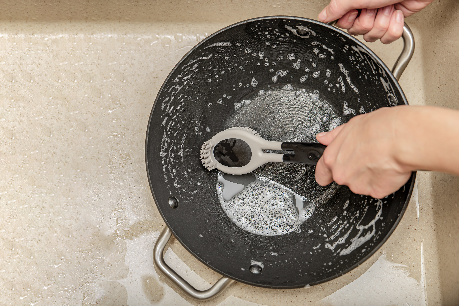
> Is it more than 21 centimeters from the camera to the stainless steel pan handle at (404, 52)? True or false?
True.
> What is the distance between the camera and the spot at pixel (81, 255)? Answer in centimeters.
About 40.2 centimeters.
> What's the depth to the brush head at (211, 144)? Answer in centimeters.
About 39.5 centimeters.
